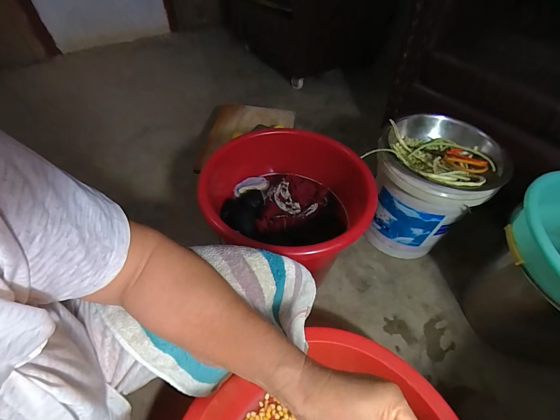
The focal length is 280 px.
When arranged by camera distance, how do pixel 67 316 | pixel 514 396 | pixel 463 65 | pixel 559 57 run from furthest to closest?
pixel 463 65 > pixel 559 57 > pixel 514 396 > pixel 67 316

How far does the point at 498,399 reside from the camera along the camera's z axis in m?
0.639

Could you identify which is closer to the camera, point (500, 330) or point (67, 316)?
point (67, 316)

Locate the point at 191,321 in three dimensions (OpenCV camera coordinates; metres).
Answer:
(-0.084, 0.106, 0.263)

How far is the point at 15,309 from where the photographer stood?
0.528 feet

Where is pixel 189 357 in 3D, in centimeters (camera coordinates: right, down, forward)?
(-11.0, 17.9, 33.8)

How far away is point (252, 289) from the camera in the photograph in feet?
1.094

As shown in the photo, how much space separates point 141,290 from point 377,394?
0.229 m

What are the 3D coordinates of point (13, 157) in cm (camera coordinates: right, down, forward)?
(-16.2, -3.2, 16.9)

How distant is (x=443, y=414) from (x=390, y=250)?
1.420 feet

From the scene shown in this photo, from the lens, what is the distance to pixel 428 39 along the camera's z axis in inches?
34.40

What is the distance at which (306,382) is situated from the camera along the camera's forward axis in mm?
223

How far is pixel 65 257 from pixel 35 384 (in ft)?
0.326

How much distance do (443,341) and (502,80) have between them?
79.2 cm

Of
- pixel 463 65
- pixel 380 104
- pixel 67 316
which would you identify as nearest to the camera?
pixel 67 316

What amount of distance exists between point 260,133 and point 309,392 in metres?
0.574

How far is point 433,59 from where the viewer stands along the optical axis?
0.904 m

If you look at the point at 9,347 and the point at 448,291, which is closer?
the point at 9,347

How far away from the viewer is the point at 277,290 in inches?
14.72

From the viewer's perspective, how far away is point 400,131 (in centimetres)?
76.4

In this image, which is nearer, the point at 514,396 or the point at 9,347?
the point at 9,347

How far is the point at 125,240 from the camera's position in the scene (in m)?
0.255

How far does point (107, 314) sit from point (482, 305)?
82.5cm
